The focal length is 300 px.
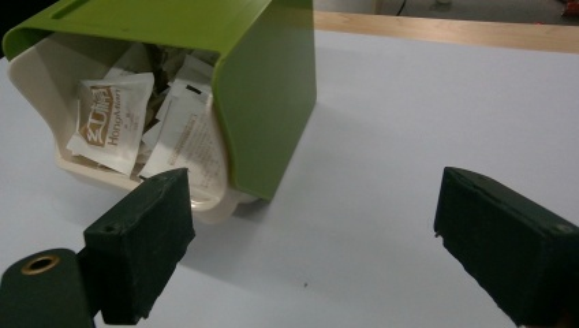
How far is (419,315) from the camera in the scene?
172 mm

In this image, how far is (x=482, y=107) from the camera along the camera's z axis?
262mm

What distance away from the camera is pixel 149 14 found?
16.3 centimetres

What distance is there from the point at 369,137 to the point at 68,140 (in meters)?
0.222

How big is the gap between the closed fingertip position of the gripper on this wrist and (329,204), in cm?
11.4

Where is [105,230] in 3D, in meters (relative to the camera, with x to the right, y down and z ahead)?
(-0.038, 0.014, 0.062)

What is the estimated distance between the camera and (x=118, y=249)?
0.061 meters

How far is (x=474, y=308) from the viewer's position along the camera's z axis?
0.171 metres

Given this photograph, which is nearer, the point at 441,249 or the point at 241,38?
the point at 241,38

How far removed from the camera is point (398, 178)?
228mm

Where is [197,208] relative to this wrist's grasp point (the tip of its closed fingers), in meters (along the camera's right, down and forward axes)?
(-0.058, 0.017, 0.046)

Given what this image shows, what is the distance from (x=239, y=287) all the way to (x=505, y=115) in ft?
0.845

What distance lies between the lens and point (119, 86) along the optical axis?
187 mm

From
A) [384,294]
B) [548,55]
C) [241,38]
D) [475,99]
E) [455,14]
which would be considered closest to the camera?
[241,38]

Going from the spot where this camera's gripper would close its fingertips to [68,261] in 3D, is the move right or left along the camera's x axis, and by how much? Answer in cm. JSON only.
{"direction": "left", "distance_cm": 5.3}

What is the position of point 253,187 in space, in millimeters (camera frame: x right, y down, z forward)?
(-22, 15, 185)

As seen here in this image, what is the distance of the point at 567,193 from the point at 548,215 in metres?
0.197

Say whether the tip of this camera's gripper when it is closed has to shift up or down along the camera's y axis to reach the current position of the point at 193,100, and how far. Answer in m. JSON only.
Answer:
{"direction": "up", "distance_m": 0.045}

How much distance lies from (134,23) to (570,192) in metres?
0.298

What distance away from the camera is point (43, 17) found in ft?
0.565

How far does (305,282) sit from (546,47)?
36.3 cm

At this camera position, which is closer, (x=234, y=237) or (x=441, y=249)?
(x=441, y=249)

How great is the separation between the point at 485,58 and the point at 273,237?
280 mm

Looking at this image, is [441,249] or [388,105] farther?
[388,105]

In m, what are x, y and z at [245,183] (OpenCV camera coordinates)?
(-0.025, 0.012, 0.172)

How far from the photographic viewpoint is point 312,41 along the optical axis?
23.7cm

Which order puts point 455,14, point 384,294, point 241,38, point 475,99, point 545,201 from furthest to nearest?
point 455,14, point 475,99, point 545,201, point 384,294, point 241,38
